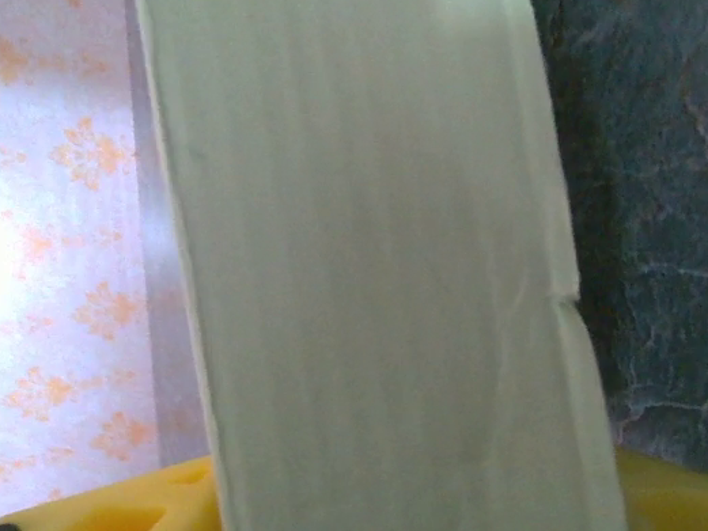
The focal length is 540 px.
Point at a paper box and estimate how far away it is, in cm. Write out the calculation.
Pixel: (370, 277)
Endpoints: (187, 293), (571, 229)
Apparent span = sqrt((571 - 187)^2 + (293 - 229)^2) = 389 px
True span ≈ 4.4 cm
Distance = focal length * true span / apparent span = 540 * 4.4 / 389 = 6.1 cm
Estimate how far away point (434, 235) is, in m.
0.061
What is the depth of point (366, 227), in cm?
6.0
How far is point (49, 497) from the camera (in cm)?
52.2
